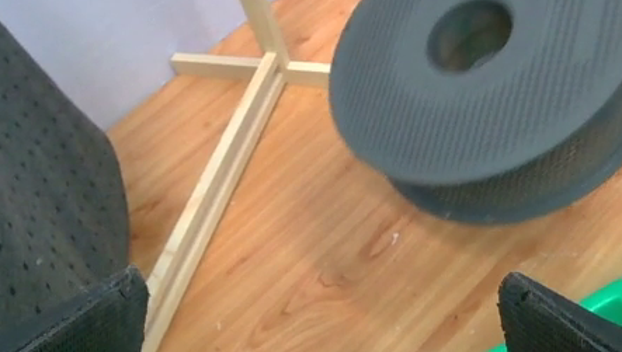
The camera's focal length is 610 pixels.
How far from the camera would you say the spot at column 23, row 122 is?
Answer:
approx. 17.0 inches
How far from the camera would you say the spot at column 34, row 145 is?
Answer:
approx. 17.0 inches
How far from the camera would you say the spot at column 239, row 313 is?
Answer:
approx. 20.0 inches
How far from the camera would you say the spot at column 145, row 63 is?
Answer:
approx. 27.0 inches
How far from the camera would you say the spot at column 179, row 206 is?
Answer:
approx. 23.4 inches
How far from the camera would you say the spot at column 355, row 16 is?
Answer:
approx. 16.8 inches
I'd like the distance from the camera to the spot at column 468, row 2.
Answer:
approx. 14.8 inches
